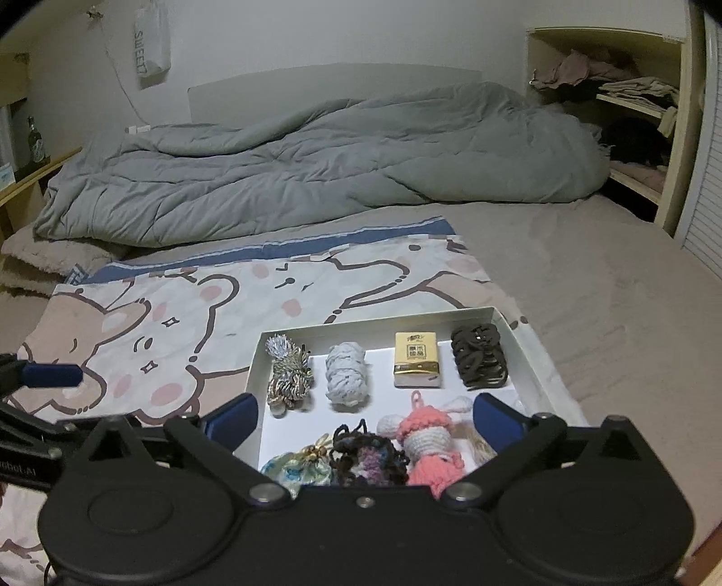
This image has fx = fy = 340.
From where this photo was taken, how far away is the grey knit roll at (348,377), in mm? 368 mm
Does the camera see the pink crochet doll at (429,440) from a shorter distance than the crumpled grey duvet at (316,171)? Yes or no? yes
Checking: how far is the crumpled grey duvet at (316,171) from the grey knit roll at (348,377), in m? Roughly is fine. 0.63 m
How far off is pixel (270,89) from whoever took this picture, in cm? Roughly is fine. 101 cm
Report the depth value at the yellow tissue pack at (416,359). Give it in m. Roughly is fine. 0.40 m
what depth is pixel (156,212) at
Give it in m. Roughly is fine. 0.71 m
